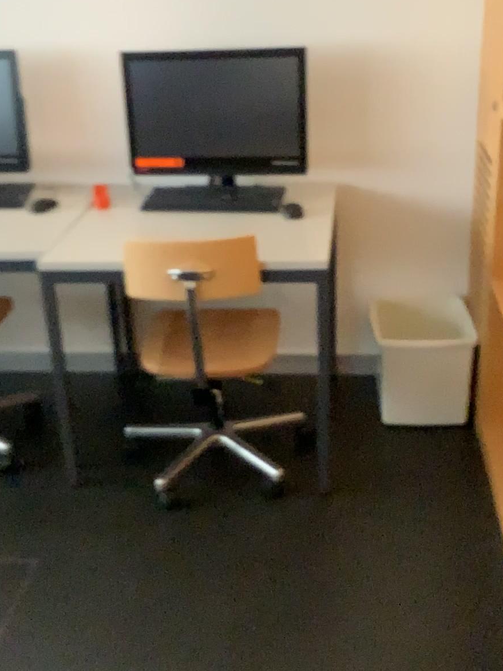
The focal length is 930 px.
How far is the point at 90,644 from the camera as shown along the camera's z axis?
2193mm

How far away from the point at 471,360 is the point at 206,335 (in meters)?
0.88

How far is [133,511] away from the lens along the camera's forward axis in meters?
2.69

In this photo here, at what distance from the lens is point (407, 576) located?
2.37 m

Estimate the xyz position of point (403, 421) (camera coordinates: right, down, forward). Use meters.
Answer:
(0.50, 0.28, 3.06)

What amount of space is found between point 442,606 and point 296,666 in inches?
15.8

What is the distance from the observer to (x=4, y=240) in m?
2.75

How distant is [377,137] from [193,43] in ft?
2.28

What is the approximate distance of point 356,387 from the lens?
3.45 m

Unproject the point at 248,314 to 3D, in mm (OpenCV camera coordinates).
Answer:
(-8, -66, 2832)

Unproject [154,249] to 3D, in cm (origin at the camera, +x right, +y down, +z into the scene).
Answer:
(-26, -23, 247)

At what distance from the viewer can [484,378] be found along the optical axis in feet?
9.75

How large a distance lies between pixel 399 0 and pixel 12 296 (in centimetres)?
157

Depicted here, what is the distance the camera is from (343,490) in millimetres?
2758

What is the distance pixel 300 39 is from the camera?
3.03 metres

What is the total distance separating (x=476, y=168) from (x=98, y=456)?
4.90ft

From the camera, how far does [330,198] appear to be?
9.20 ft
